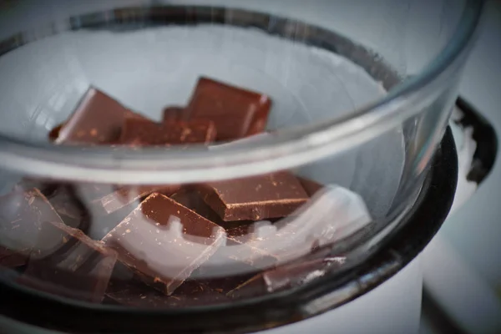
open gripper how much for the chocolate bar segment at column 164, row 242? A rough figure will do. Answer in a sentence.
The true width of the chocolate bar segment at column 164, row 242 is 3 centimeters.
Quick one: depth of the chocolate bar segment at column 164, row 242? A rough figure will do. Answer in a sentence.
The estimated depth of the chocolate bar segment at column 164, row 242 from the camera is 23 centimeters.
